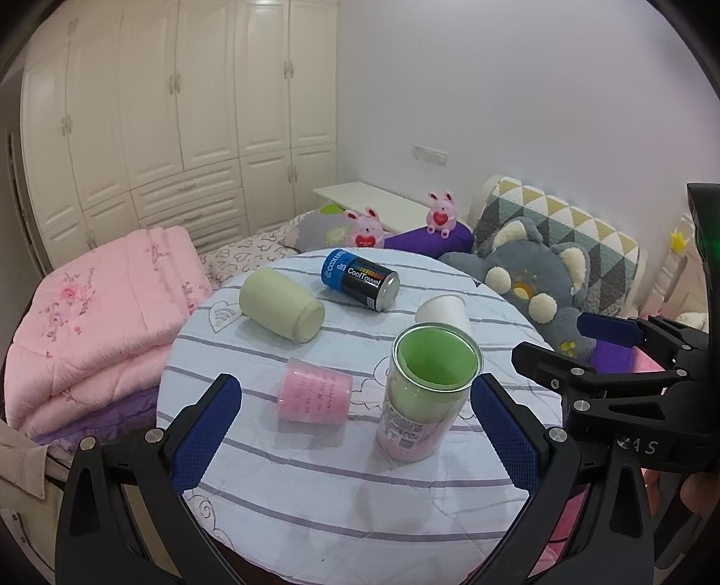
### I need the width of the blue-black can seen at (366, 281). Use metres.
0.059m

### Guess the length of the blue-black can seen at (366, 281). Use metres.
0.122m

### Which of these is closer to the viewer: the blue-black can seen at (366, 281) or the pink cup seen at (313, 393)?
the pink cup

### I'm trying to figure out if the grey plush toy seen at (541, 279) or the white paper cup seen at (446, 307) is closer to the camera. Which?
the white paper cup

